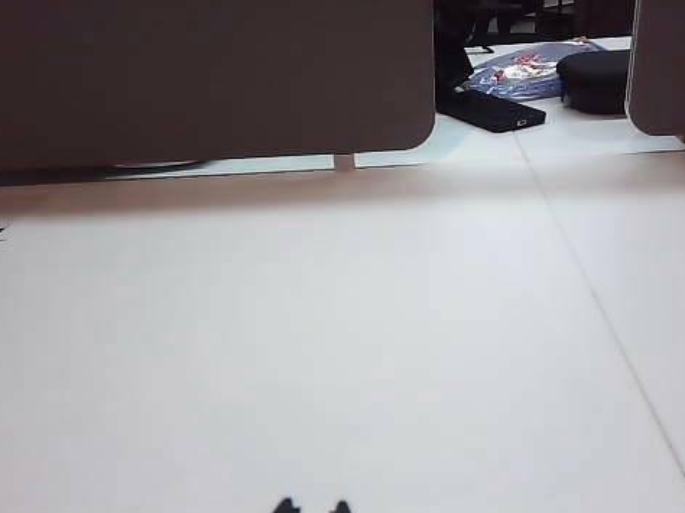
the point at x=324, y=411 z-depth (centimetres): 36.8
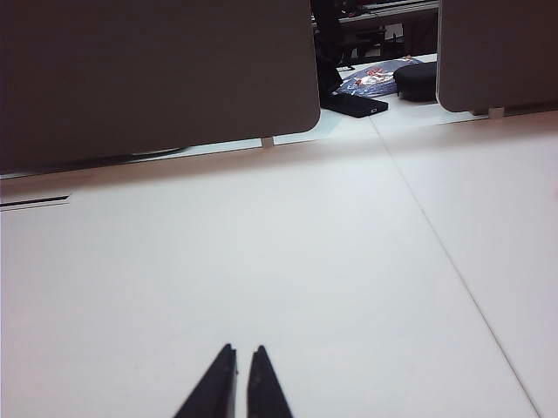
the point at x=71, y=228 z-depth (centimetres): 54.9
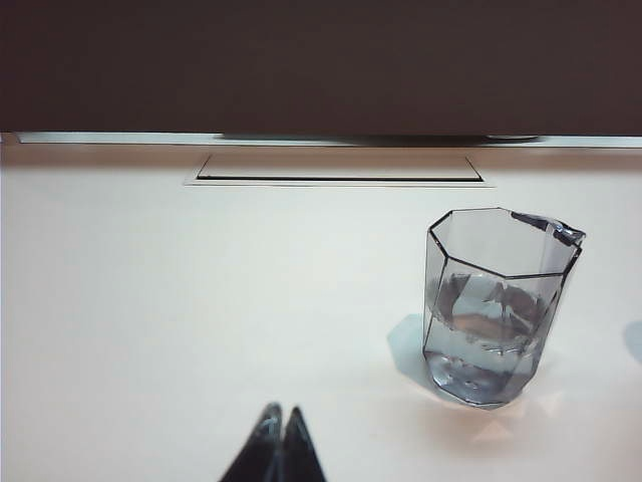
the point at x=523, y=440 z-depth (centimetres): 26.8
